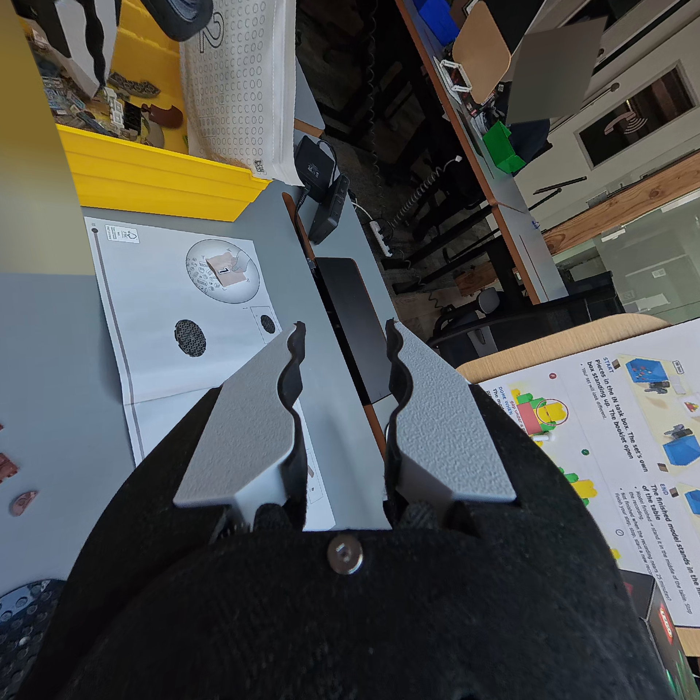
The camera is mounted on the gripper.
what is distance between the spot at [659, 182] and the spot at [177, 303]
(in metres)
=> 2.66
how far away is the spot at [518, 181] from the spot at [465, 224]
(in metres)
=> 2.82
What's the camera depth reading for the spot at [609, 63] (metres)?
=> 3.04
The spot at [659, 182] closer than the spot at [177, 303]? (yes/no)
=> No
Of the two, the spot at [465, 224] and the spot at [298, 439], which is closest to the camera?
=> spot at [298, 439]
Distance of the spot at [518, 181] from the lens (metres)?
=> 3.78
What's the z-distance of the spot at [299, 268] from the camera (metres)?
=> 0.45
distance the spot at [609, 63] and the spot at [298, 439]
(in metres)
=> 5.00
